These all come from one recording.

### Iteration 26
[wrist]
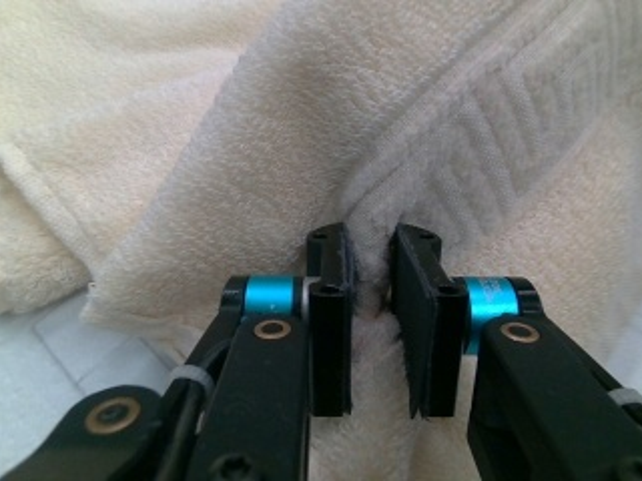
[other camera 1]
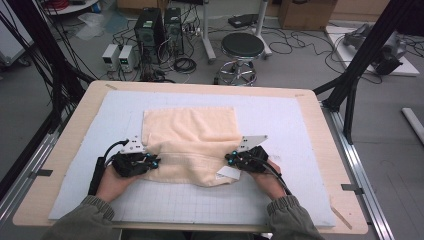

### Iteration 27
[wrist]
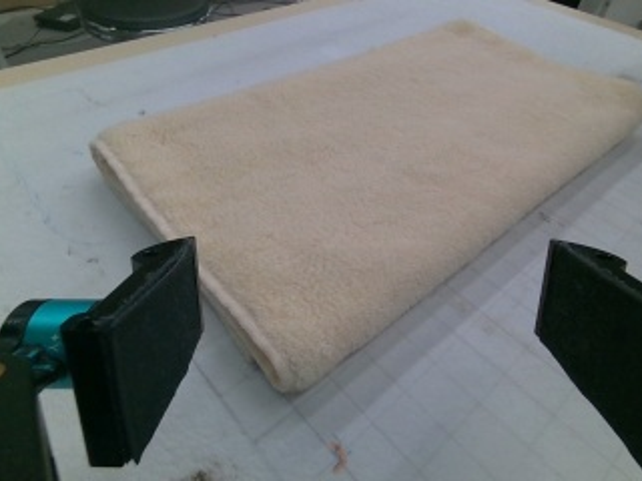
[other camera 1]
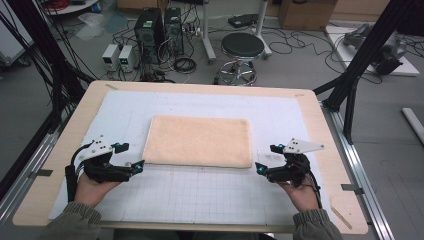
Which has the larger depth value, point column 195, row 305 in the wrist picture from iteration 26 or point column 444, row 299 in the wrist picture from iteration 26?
point column 195, row 305 in the wrist picture from iteration 26
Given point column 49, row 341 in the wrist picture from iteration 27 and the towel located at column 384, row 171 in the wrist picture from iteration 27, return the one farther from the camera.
towel located at column 384, row 171 in the wrist picture from iteration 27
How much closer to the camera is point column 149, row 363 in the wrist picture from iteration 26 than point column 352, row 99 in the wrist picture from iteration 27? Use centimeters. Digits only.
19.1
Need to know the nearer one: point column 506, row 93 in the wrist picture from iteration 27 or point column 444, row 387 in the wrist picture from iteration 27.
point column 444, row 387 in the wrist picture from iteration 27
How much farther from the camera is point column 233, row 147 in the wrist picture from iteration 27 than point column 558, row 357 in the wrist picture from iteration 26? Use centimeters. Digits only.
18.9
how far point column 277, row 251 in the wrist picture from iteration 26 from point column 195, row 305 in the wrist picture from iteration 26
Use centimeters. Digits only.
2.4
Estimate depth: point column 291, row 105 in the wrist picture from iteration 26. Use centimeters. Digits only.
9.4
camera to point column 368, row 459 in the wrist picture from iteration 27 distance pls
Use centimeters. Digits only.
16.0
